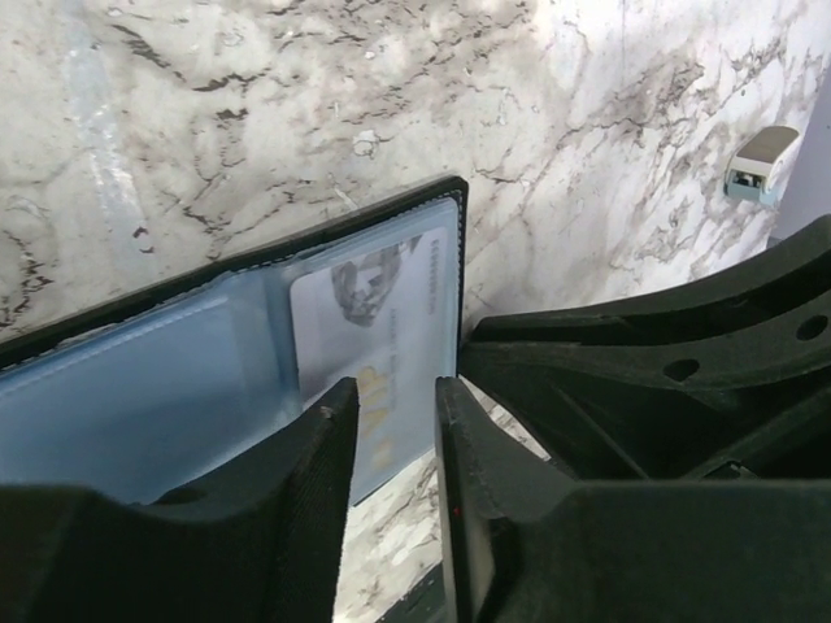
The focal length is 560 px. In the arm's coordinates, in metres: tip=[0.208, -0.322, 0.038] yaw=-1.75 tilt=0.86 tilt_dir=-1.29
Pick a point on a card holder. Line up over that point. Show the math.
Card holder: at (125, 412)
Going straight down, the gripper lands at: (348, 360)
Error right in the image ≈ -0.058 m
Error up in the image ≈ 0.016 m, after correcting for the viewing angle (in raw pixels, the point is below the landing spot)
Image right, in the arm's axes = (cos(yaw), sin(yaw)) = (cos(-1.75), sin(-1.75)) = (-0.178, -0.984)
Image up, in the arm's axes = (-sin(yaw), cos(yaw)) = (0.984, -0.178)
Move = error right × image right + error up × image up = -0.058 × (-0.178, -0.984) + 0.016 × (0.984, -0.178) = (0.026, 0.054) m
New position = tip + move = (0.208, -0.322) + (0.026, 0.054) = (0.234, -0.268) m
Length of the move = √(0.026² + 0.054²) = 0.060 m
Lined up before moving (within 0.02 m)? 0.060 ≥ 0.02, so no
